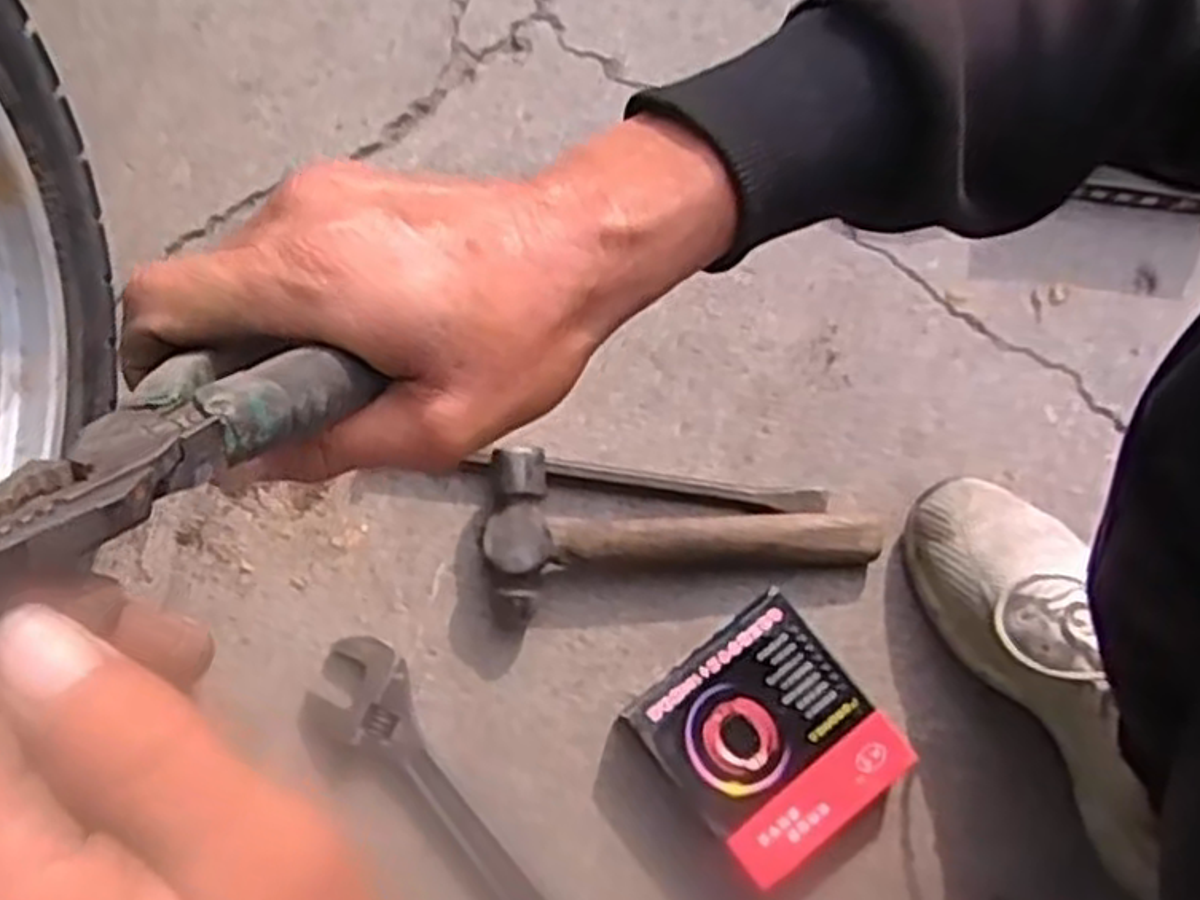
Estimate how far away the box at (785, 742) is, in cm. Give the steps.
Edges: (694, 650), (846, 830)
Real size ≈ 14.4 cm
Size in the image = √((846 − 694)² + (830 − 650)²) = 236 px
Focal length ≈ 1050 px
Depth = focal length × real size / size in the image = 1050 × 14.4 / 236 = 64.1 cm
